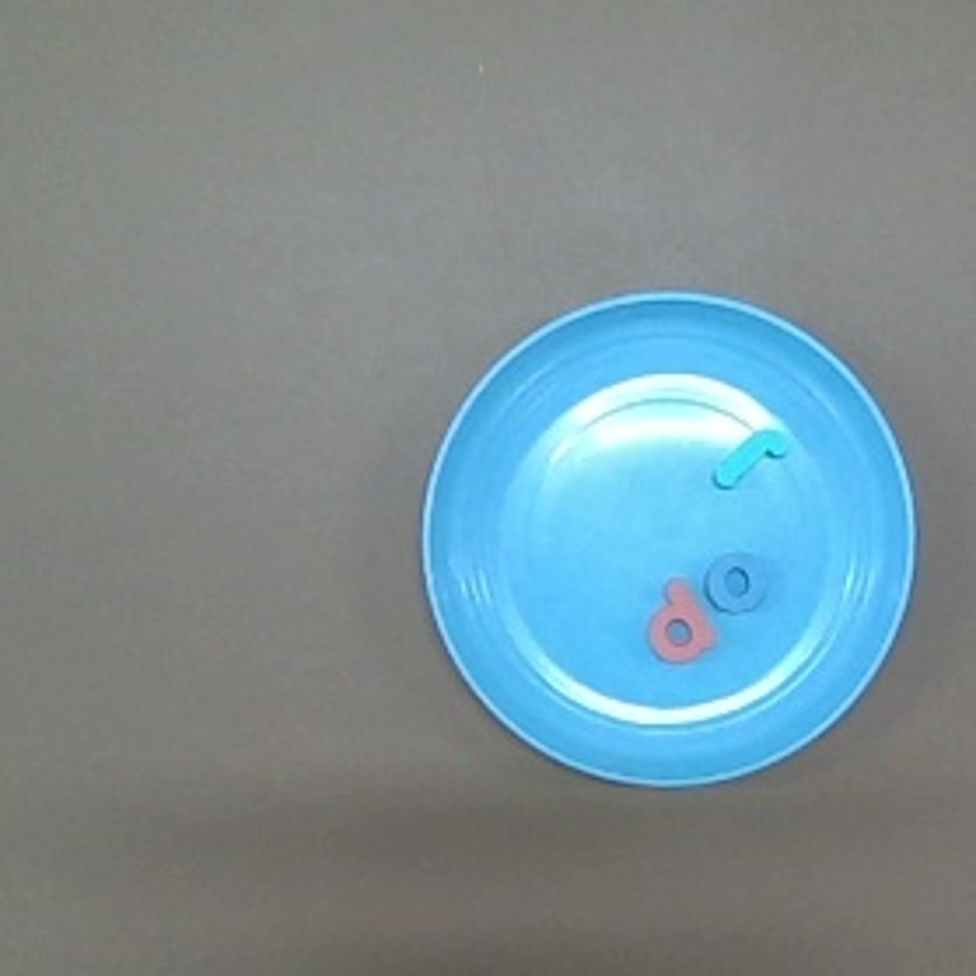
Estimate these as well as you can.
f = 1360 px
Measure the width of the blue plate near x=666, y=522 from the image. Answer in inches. 7.8 inches
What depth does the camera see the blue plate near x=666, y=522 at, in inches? 22.2 inches
